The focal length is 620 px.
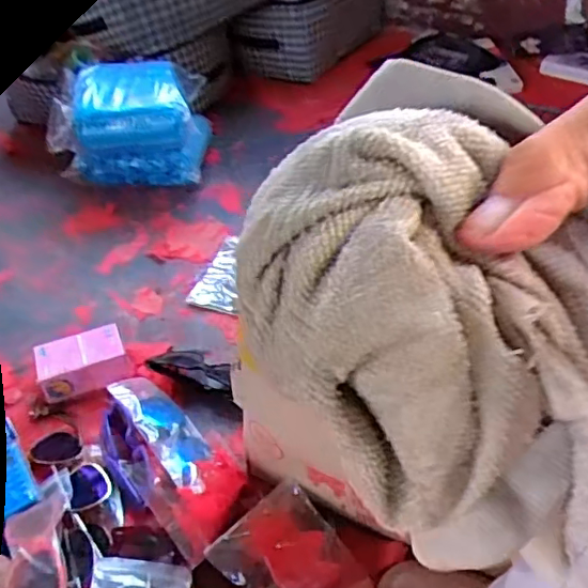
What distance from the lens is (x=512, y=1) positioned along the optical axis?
1489 mm

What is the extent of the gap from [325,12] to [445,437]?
137.7cm

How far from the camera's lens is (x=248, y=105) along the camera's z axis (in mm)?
1182

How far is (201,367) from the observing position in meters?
0.767

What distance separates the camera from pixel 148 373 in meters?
0.783

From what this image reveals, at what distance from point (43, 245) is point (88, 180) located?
0.565ft

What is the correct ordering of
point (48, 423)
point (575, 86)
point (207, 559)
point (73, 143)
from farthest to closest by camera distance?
point (575, 86)
point (73, 143)
point (48, 423)
point (207, 559)

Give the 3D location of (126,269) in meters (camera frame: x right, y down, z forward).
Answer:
(-0.257, -0.037, 0.954)

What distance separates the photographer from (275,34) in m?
1.317

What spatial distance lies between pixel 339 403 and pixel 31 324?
81.1 centimetres

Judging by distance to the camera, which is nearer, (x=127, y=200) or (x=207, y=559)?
(x=207, y=559)

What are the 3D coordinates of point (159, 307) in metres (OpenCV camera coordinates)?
(-0.193, 0.019, 0.894)

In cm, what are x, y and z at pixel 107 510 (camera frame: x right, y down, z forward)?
(-20.0, 23.2, 66.5)

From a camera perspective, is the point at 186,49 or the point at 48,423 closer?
the point at 48,423

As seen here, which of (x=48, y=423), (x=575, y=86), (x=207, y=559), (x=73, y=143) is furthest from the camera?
(x=575, y=86)

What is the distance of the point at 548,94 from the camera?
1371 millimetres

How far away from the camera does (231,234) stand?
0.987 m

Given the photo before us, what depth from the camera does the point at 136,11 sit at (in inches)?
46.51

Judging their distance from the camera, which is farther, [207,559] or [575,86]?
[575,86]

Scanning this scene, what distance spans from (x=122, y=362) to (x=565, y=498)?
67.6 centimetres

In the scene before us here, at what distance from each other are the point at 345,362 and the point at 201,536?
0.506m

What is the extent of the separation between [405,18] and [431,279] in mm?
1562

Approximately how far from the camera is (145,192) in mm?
1098
